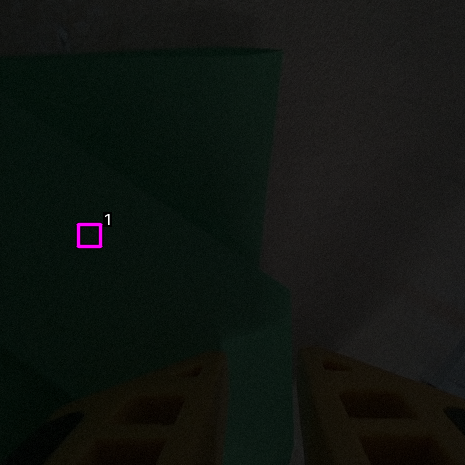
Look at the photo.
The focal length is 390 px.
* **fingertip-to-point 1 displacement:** 2.9 centimetres to the left, then 4.0 centimetres up, then 1.0 centimetres back
